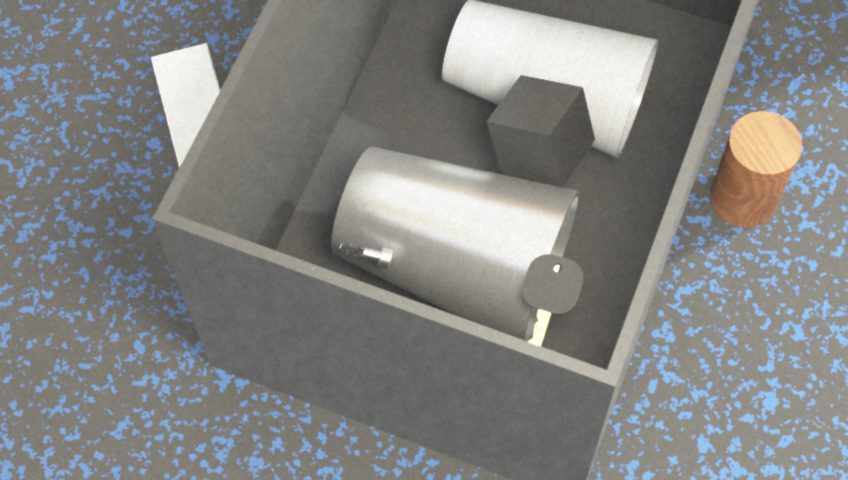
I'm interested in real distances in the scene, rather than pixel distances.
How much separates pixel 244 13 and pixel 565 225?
0.769ft

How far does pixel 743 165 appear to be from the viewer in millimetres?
738

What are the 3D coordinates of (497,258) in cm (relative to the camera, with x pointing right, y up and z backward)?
(3.5, -0.9, -69.8)

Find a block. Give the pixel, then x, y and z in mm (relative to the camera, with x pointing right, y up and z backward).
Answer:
[541, 130], at (57, 53, -712)

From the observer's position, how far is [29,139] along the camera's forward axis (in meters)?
0.818

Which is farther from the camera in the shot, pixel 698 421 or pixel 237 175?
pixel 698 421

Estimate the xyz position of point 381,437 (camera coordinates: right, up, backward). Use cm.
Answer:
(-2.1, -9.9, -74.2)

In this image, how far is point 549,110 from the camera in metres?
0.720

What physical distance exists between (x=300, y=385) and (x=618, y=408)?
0.161 metres

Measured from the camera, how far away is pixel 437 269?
710mm

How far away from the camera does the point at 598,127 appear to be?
2.508ft

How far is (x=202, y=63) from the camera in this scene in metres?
0.799

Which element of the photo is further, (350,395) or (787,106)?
(787,106)

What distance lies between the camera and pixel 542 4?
0.850 m

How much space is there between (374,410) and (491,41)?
0.668 feet

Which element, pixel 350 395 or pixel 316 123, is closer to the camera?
pixel 350 395

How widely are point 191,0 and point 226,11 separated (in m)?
0.022

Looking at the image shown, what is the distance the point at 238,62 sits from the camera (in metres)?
0.638
